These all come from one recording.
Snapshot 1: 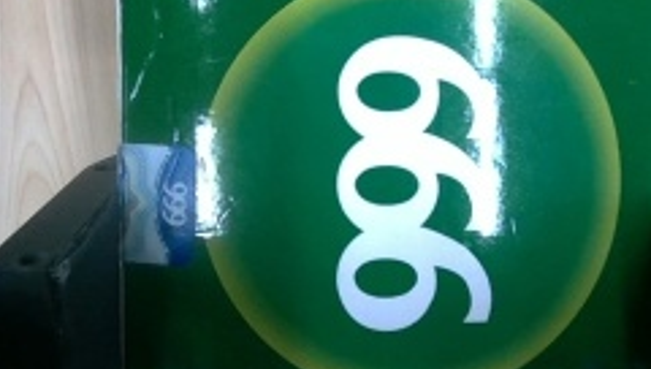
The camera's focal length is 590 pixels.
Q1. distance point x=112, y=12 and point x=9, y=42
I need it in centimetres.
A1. 5

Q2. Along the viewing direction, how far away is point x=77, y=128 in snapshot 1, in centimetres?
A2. 29

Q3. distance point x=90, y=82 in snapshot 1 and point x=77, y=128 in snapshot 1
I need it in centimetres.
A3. 2

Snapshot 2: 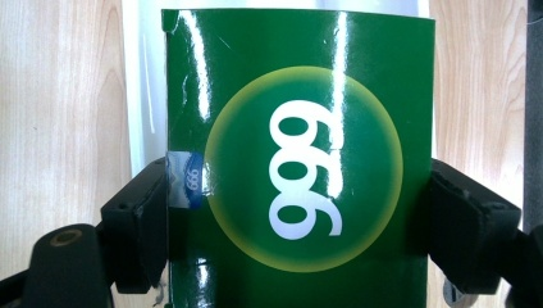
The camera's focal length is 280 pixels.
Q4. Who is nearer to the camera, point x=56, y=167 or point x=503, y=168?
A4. point x=56, y=167

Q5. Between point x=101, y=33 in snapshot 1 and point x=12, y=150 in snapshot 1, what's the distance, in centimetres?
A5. 7

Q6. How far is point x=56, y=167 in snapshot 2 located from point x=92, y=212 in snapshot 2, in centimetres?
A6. 5

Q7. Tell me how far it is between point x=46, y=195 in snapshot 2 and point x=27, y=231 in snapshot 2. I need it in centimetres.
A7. 4

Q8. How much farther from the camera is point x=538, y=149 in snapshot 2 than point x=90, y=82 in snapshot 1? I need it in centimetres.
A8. 76

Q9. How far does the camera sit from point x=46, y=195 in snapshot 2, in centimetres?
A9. 25

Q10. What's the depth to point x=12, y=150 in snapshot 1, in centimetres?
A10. 28

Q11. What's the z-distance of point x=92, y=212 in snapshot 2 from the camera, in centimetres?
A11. 26

